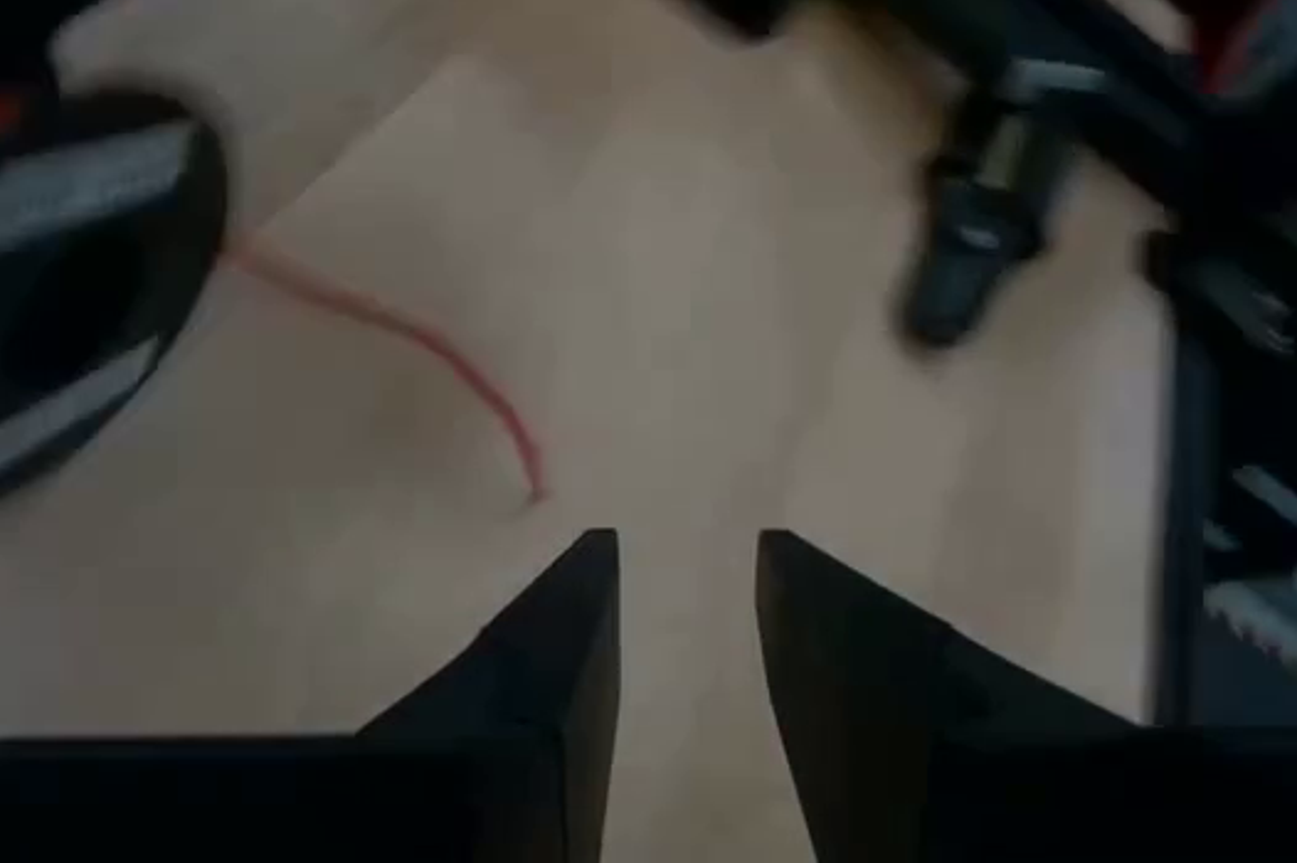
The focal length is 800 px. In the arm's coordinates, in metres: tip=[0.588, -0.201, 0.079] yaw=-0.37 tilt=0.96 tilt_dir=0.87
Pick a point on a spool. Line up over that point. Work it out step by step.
Spool: at (23, 218)
Spot straight below the gripper: (542, 664)
Gap right in the image ~ -0.089 m
Gap up in the image ~ 0.030 m
Image right, in the arm's axes = (cos(yaw), sin(yaw)) = (cos(-0.37), sin(-0.37)) = (0.932, -0.362)
Image up, in the arm's axes = (-sin(yaw), cos(yaw)) = (0.362, 0.932)
Move = gap right * image right + gap up * image up = -0.089 * (0.932, -0.362) + 0.030 * (0.362, 0.932) = (-0.072, 0.060) m
New position = tip + move = (0.588, -0.201) + (-0.072, 0.060) = (0.516, -0.141) m
Length of the move = sqrt((-0.072)**2 + 0.060**2) = 0.094 m
Lined up already (within 0.02 m)? 0.094 >= 0.02, so no
